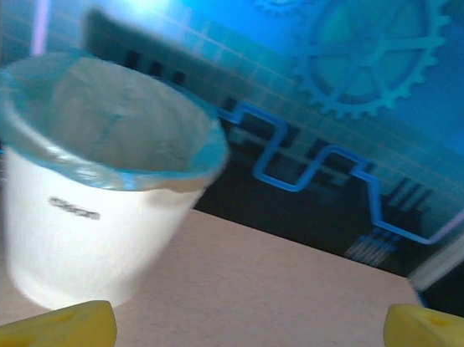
- Is the bin at (114, 152) too wide to fit between gripper fingers opened all the way to 10 centimetres?
= yes
- Which way should someone move the bin at (114, 152) so it appears centred left-to-right in the photo, with the camera unchanged?
= right
